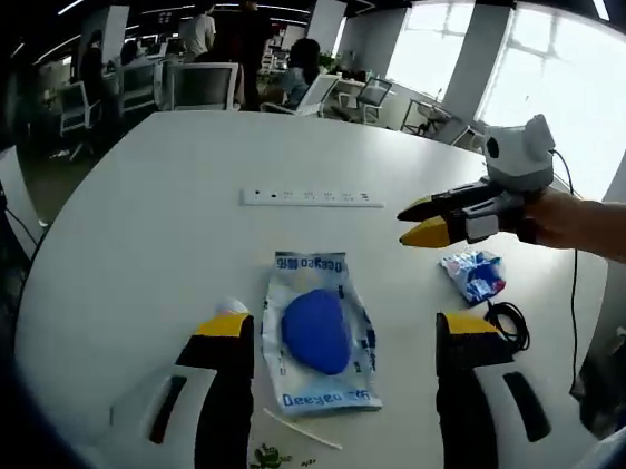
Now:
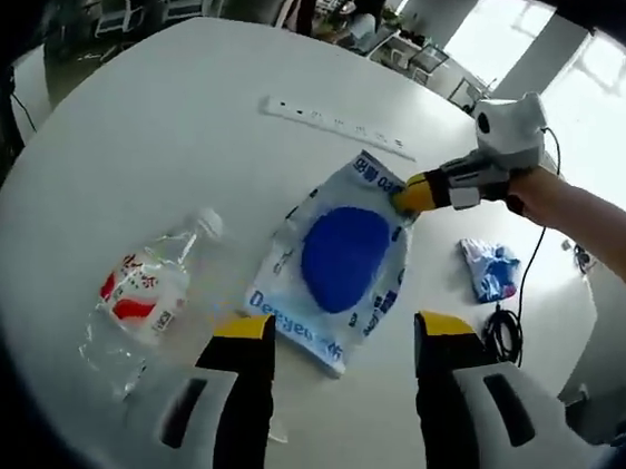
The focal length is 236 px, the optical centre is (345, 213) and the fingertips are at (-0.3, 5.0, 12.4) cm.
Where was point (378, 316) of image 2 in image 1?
[372, 353]
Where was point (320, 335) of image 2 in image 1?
[345, 391]
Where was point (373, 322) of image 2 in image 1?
[372, 358]
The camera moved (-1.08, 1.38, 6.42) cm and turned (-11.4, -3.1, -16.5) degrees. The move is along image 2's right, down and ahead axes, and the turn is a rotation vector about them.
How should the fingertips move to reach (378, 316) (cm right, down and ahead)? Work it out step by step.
Same point in image 1: (372, 353)
Lens distortion: too large to triangulate
Depth by eye ≈ 21.1 cm
Right of the camera ≈ 3.2 cm
Down from the camera ≈ 10.0 cm
From the fingertips = (right, down, depth) − fingertips = (3.2, 10.0, 21.1) − (-0.3, 5.0, 12.4) = (3.5, 5.0, 8.7) cm
Between the fingers? no
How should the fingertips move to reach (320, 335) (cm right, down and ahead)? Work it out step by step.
Same point in image 1: (345, 391)
Lens distortion: too large to triangulate
Depth by eye ≈ 17.9 cm
Right of the camera ≈ -2.1 cm
Down from the camera ≈ 10.4 cm
From the fingertips = (right, down, depth) − fingertips = (-2.1, 10.4, 17.9) − (-0.3, 5.0, 12.4) = (-1.8, 5.4, 5.5) cm
Between the fingers? no
